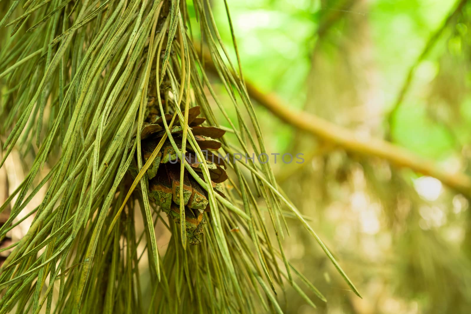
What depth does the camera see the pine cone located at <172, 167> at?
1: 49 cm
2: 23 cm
2
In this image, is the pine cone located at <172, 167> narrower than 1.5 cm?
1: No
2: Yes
1
